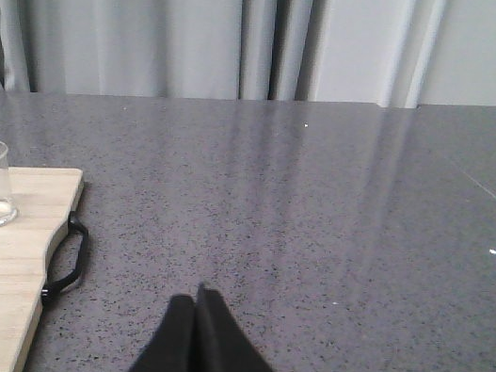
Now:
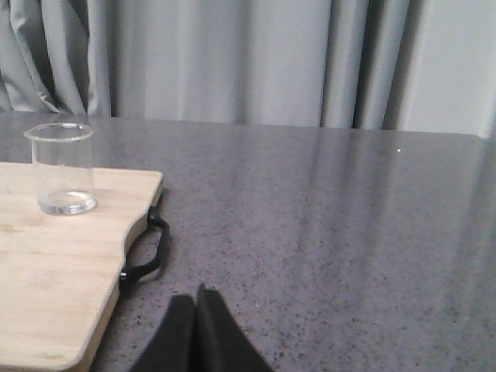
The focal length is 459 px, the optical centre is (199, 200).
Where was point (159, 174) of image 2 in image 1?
[79, 172]
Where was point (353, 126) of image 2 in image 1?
[268, 97]
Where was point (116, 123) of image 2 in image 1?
[36, 101]
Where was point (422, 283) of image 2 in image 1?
[303, 272]
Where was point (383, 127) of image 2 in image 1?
[295, 97]
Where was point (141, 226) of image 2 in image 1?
[62, 233]
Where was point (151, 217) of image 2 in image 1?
[71, 221]
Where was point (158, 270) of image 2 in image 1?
[79, 279]
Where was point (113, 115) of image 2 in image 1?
[32, 90]
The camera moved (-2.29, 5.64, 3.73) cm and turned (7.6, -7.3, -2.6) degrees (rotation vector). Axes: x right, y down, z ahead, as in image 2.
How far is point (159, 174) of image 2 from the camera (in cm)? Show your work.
In image 1: (79, 172)
Lens distortion: small
With the camera's turn undone = (79, 172) rotated by (-7.6, 7.3, 2.6) degrees = (140, 229)
Shift in y = 229 − 174 = 55 px
Pixels from centre = 229 − 200 = 29 px
Depth = (focal length × move down − pixels from centre × move ahead) / shift = (459 × 5.64 − 29 × 3.73) / 55 = (2588.76 − 108.17) / 55 = 2480.59 / 55 = 45.1 cm
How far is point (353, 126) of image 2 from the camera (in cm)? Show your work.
In image 1: (268, 97)
Lens distortion: small
With the camera's turn undone = (268, 97) rotated by (-7.6, 7.3, 2.6) degrees = (331, 162)
Shift in y = 162 − 126 = 36 px
Pixels from centre = 162 − 200 = -38 px
Depth = (focal length × move down − pixels from centre × move ahead) / shift = (459 × 5.64 − (-38) × 3.73) / 36 = (2588.76 − (-141.74)) / 36 = 2730.5 / 36 = 75.8 cm
